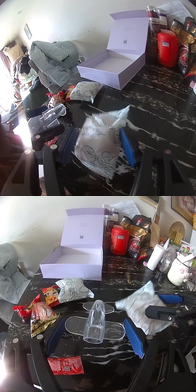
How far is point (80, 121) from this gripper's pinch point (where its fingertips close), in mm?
134

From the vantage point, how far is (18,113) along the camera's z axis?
14.1 cm

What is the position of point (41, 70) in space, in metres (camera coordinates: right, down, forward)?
(-0.516, -0.259, 0.713)

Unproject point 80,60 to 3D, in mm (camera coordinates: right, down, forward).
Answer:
(-205, -460, 1037)

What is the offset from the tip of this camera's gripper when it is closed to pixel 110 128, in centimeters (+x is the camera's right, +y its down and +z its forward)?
(1.6, -0.7, -1.5)

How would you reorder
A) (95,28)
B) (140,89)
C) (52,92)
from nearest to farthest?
(140,89)
(95,28)
(52,92)

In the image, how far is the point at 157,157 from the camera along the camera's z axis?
5.9cm

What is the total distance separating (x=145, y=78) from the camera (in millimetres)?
305

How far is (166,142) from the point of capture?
0.141 meters

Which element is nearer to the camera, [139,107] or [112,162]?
[112,162]

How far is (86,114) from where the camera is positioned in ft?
0.855

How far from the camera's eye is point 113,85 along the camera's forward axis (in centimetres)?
30.7

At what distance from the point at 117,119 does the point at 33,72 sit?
2.153 m

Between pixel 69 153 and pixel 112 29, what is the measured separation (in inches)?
23.68

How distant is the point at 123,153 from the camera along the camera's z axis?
0.159m

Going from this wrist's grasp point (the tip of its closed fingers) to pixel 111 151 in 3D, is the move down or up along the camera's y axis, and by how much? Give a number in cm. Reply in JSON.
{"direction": "down", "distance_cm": 1.8}

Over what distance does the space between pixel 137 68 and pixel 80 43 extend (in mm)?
776

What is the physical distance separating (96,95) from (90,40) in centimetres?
70.3

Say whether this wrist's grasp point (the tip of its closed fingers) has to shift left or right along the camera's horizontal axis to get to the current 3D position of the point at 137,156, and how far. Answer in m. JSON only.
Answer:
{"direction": "right", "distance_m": 0.034}

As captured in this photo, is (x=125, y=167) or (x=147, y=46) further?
(x=147, y=46)

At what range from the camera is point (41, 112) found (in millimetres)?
183

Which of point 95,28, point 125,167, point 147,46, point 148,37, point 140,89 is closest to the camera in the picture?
point 125,167

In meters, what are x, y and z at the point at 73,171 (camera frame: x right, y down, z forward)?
(-0.056, 0.160, 0.153)

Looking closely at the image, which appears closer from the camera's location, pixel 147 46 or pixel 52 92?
pixel 147 46

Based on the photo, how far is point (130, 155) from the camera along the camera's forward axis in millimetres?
70

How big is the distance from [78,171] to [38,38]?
1994mm

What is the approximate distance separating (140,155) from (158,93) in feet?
0.795
